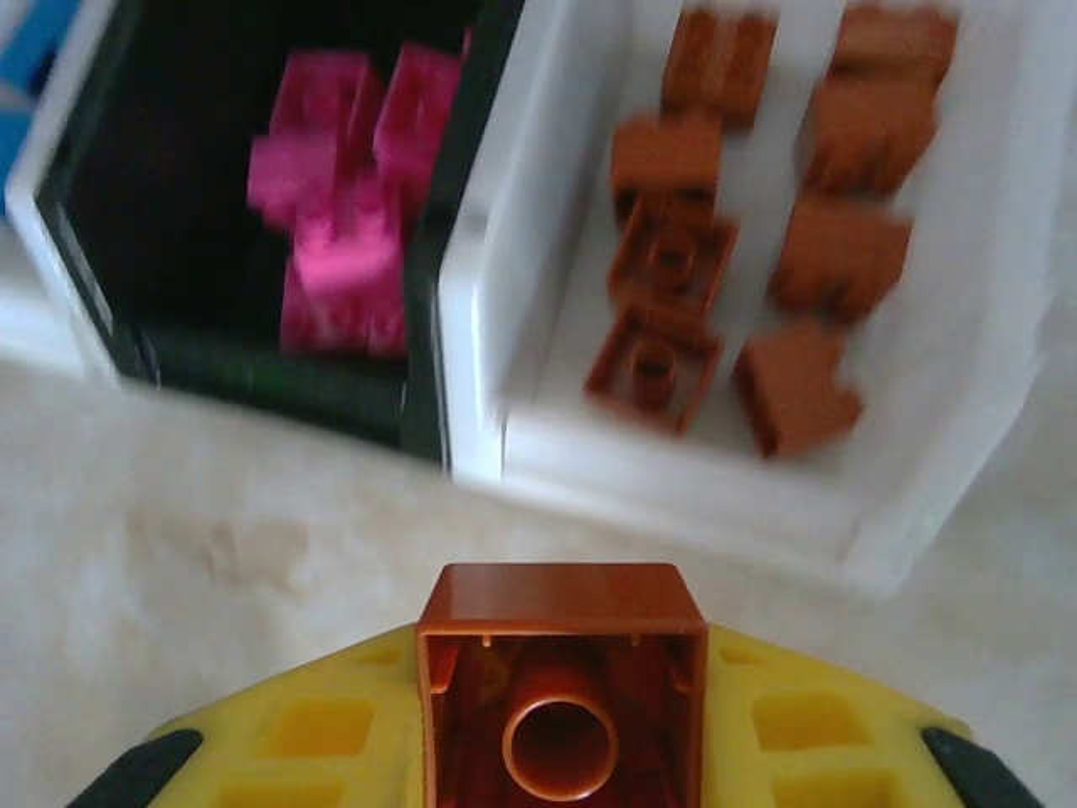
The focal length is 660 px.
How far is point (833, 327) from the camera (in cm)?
20.4
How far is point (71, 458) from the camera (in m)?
0.253
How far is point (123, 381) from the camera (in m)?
0.215
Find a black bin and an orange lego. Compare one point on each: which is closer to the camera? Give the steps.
Black bin: at (177, 270), depth: about 21.5 cm
Orange lego: at (798, 404), depth: about 17.4 cm
Comparison: 17.4 < 21.5
Closer: orange lego
